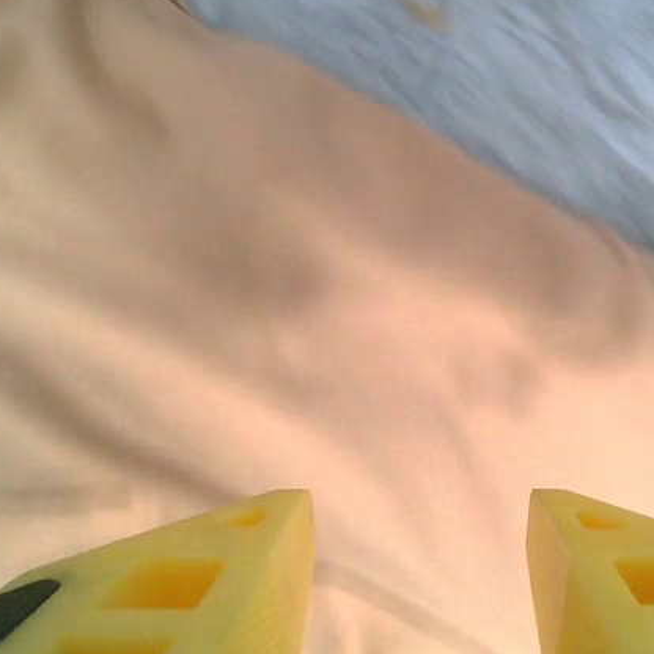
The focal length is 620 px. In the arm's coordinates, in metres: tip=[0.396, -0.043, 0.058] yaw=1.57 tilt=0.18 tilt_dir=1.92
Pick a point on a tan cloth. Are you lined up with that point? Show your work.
Tan cloth: pixel (203, 280)
Going straight down, the gripper lands at: (387, 386)
Error right in the image ≈ -0.034 m
Error up in the image ≈ 0.027 m
Image right, in the arm's axes = (cos(yaw), sin(yaw)) = (cos(1.57), sin(1.57)) = (0.001, 1.000)
Image up, in the arm's axes = (-sin(yaw), cos(yaw)) = (-1.000, 0.001)
Move = error right × image right + error up × image up = -0.034 × (0.001, 1.000) + 0.027 × (-1.000, 0.001) = (-0.027, -0.034) m
Target = tip + move = (0.396, -0.043) + (-0.027, -0.034) = (0.369, -0.077) m
Distance to move = √((-0.027)² + (-0.034)²) = 0.043 m
Lined up (within 0.02 m)? 0.043 ≥ 0.02, so no
